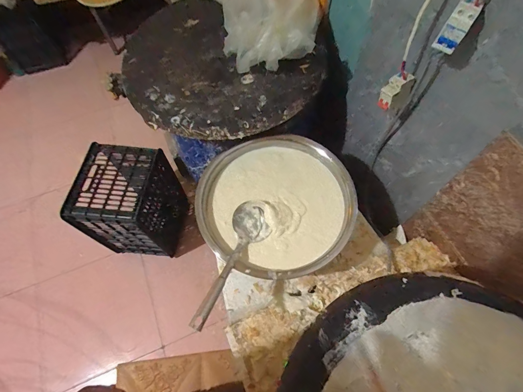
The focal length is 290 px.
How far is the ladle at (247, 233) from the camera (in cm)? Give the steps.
Endpoints: (252, 200), (200, 331)
Actual size ≈ 33.2 cm
Size in pixels = √((252 − 200)² + (331 − 200)²) = 141 px
Distance = focal length × actual size ÷ size in pixels = 290 × 33.2 ÷ 141 = 68.3 cm
